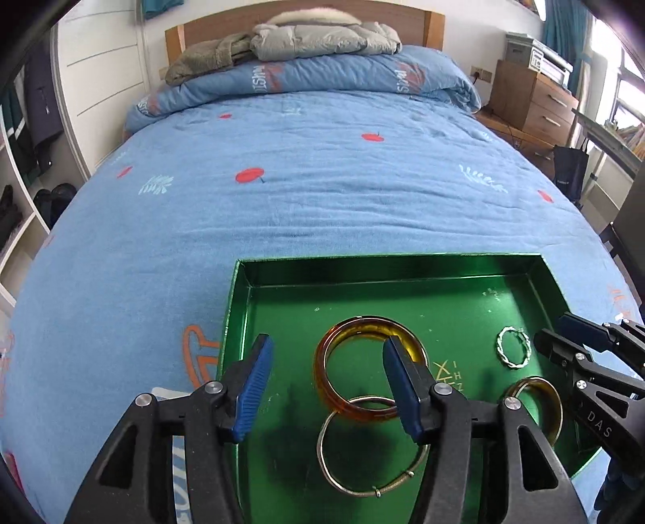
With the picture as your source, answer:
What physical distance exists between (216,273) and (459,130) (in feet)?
2.242

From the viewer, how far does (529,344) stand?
6.36 inches

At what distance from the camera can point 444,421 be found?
0.199ft

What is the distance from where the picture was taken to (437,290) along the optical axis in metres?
0.202

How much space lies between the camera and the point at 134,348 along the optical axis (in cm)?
16.3

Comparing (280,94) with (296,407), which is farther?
(280,94)

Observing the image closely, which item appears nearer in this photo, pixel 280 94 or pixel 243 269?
pixel 243 269

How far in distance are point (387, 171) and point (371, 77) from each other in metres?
0.700

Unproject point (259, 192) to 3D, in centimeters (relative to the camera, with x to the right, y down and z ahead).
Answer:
(-8.7, -10.4, 29.5)

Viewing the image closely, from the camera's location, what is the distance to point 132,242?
0.245 m

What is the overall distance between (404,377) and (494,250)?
23.9cm

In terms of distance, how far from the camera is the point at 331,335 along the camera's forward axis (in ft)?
0.530

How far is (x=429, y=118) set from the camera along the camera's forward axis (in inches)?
22.11

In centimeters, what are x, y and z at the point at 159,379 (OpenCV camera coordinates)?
(-13.2, 8.2, 14.9)

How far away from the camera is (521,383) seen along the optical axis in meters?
0.135

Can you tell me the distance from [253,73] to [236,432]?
1017mm

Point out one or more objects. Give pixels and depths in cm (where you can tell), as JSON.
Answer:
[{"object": "blue bedspread", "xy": [306, 194], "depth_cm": 29.1}, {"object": "translucent amber bangle", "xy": [329, 371]}, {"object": "plain silver bangle", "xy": [325, 456]}, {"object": "green tray", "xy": [444, 270], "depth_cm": 20.1}, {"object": "twisted silver bangle", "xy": [504, 357]}]

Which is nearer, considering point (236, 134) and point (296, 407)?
point (296, 407)
